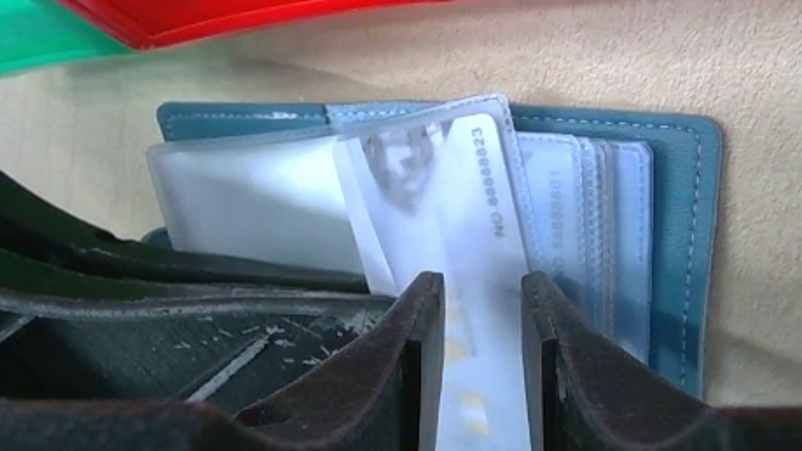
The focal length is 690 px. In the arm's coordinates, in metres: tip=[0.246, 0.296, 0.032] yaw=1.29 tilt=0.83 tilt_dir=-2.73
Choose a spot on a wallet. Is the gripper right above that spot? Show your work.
Wallet: pixel (680, 144)
Spot straight below the gripper: (507, 274)
Error right in the picture: about 0.035 m
Error up in the picture: about 0.032 m
Picture right, in the arm's axes = (cos(yaw), sin(yaw)) = (cos(1.29), sin(1.29)) = (0.277, 0.961)
Picture up, in the arm's axes = (-sin(yaw), cos(yaw)) = (-0.961, 0.277)
Move = error right * picture right + error up * picture up = 0.035 * (0.277, 0.961) + 0.032 * (-0.961, 0.277) = (-0.021, 0.042) m
Target = tip + move = (0.246, 0.296) + (-0.021, 0.042) = (0.225, 0.338) m
Distance to move = sqrt((-0.021)^2 + 0.042^2) = 0.047 m
Lined up (within 0.02 m)? 0.047 >= 0.02, so no
